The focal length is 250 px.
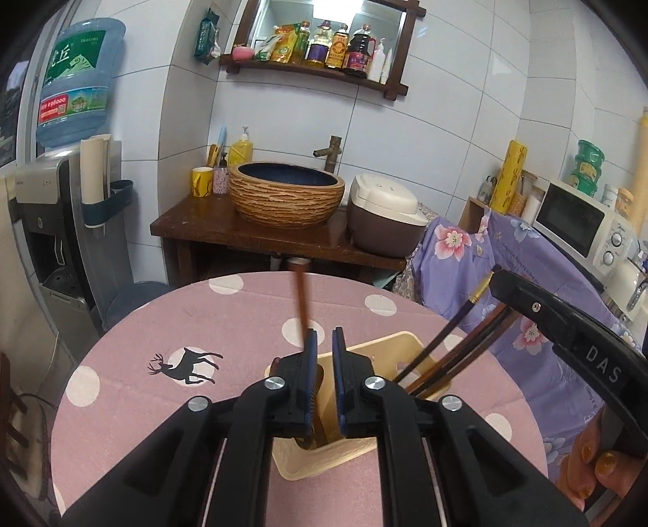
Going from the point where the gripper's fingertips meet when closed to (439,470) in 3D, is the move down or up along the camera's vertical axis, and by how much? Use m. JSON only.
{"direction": "down", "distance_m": 0.024}

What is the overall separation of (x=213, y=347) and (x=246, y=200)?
44.9 cm

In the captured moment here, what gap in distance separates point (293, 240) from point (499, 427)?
646 mm

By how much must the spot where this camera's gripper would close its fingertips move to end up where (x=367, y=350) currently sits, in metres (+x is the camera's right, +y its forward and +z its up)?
(0.037, 0.073, -0.032)

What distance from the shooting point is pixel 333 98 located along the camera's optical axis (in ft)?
2.703

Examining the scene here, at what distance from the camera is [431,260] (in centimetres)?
71.1

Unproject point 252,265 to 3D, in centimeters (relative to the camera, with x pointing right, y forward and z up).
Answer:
(-28.1, 93.3, 2.5)

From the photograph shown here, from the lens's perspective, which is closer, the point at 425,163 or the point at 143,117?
the point at 143,117

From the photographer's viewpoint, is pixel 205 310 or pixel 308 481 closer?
pixel 308 481

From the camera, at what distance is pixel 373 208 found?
0.613 m

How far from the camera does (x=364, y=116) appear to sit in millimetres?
871

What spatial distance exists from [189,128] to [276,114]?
0.356 meters

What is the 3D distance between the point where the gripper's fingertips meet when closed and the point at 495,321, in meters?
0.139

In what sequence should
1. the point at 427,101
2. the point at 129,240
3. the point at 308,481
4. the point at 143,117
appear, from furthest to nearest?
the point at 427,101 > the point at 129,240 > the point at 143,117 > the point at 308,481

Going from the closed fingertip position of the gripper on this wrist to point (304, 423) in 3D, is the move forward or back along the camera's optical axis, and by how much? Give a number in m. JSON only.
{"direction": "back", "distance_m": 0.067}

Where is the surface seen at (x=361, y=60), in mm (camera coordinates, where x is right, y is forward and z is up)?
(130, 642, 755)

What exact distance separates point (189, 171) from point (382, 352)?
91.5 centimetres

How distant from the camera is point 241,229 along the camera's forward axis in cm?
66.5

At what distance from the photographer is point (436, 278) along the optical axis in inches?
27.63

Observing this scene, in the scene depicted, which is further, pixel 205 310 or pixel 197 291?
pixel 197 291

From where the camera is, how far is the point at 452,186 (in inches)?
41.33

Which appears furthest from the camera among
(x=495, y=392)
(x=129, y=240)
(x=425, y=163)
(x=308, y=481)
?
(x=425, y=163)

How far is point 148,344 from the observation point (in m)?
0.292

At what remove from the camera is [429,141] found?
93.2 centimetres

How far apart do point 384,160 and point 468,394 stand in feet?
3.107

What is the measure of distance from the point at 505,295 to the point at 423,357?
101 mm

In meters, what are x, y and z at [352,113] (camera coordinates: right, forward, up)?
(0.114, 0.862, 0.646)
